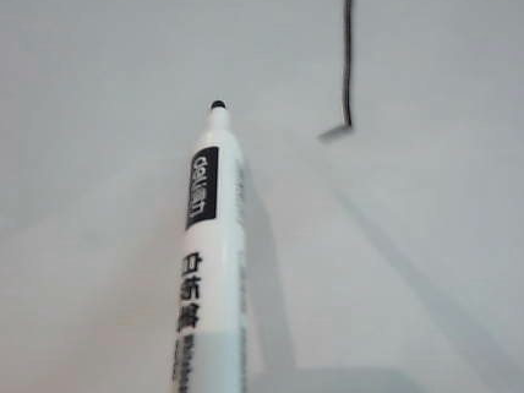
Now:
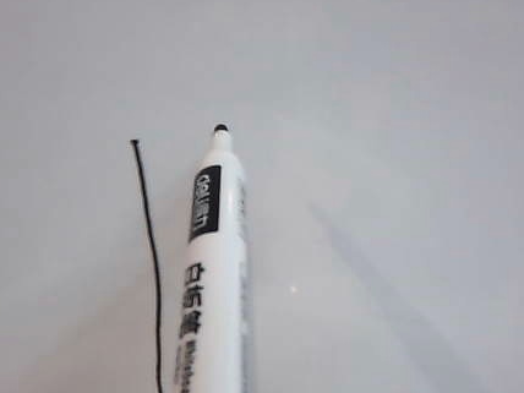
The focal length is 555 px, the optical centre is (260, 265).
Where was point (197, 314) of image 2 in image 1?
moved
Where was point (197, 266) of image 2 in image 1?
moved
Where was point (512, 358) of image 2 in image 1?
out of view
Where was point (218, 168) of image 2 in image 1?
moved
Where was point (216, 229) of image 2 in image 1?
moved
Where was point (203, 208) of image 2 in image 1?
moved
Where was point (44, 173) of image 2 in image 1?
out of view
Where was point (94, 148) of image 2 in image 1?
out of view
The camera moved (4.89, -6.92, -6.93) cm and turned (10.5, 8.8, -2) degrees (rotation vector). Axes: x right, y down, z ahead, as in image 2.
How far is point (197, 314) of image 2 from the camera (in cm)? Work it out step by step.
In image 1: it moved, so can't triangulate
Depth by eye ~ 11.3 cm
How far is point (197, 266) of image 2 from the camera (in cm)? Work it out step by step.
In image 1: it moved, so can't triangulate
Depth by eye ~ 12.2 cm
